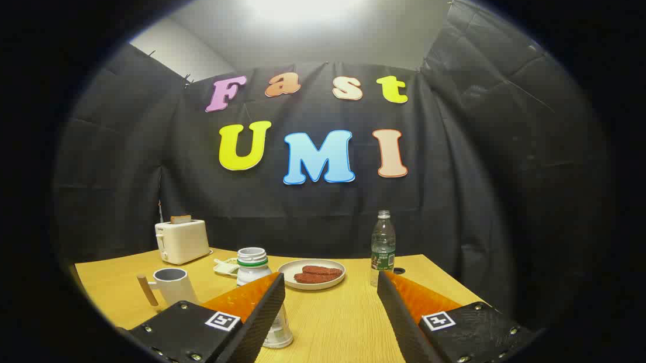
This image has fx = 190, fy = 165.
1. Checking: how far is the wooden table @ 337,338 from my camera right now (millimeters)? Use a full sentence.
The wooden table @ 337,338 appears at a camera distance of 197 millimeters.
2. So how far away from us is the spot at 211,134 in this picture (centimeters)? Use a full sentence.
The range from the camera to the spot at 211,134 is 94.0 centimeters.
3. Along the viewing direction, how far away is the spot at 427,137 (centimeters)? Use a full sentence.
In this image, the depth of the spot at 427,137 is roughly 88.2 centimeters.
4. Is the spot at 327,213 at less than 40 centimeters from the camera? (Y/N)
N
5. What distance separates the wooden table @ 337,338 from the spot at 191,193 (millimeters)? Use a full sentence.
distance from the wooden table @ 337,338 to the spot at 191,193 is roughly 1040 millimeters
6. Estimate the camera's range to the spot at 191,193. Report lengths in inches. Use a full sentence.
From where the picture was taken, the spot at 191,193 is about 34.8 inches away.
